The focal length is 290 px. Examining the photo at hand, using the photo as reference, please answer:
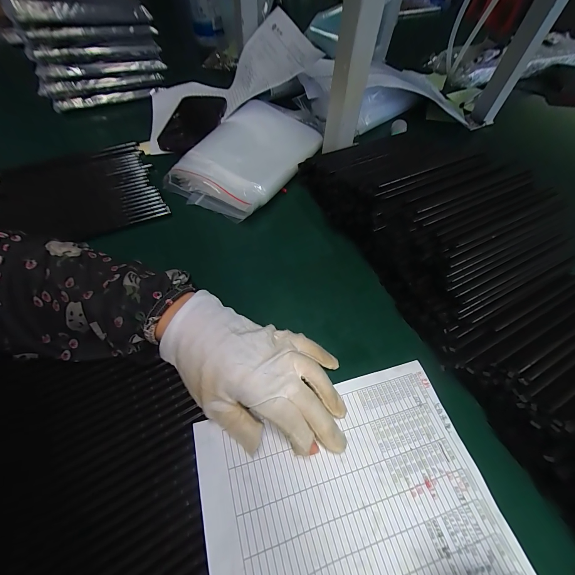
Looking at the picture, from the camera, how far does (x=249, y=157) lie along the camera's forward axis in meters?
0.393

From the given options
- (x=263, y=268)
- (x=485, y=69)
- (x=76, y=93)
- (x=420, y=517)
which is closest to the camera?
(x=420, y=517)

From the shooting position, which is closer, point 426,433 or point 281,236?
point 426,433

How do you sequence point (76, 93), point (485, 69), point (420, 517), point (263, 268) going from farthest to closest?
point (485, 69), point (76, 93), point (263, 268), point (420, 517)

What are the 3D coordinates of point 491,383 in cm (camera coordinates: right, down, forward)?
(16.4, 7.7, 23.1)

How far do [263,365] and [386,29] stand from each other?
2.616 feet

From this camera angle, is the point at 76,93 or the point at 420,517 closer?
the point at 420,517

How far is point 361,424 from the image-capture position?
9.45 inches

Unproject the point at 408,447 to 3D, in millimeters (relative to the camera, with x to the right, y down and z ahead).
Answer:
(98, 130, 233)

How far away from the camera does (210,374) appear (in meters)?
0.205

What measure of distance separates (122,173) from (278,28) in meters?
0.385

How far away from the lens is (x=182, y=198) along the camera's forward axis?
0.375 m

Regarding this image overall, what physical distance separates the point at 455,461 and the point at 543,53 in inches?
35.73

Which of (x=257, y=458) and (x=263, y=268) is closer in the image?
(x=257, y=458)

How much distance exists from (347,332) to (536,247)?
0.205 metres

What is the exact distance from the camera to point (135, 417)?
22.9 centimetres

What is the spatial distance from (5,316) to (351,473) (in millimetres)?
292

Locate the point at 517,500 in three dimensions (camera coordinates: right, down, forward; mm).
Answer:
(178, 165, 222)

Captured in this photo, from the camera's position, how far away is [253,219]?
0.357 metres

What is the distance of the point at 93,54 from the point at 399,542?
73.9 cm

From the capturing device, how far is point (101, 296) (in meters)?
0.213

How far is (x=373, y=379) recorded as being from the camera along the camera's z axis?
0.262 meters

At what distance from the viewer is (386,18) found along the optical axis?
612mm
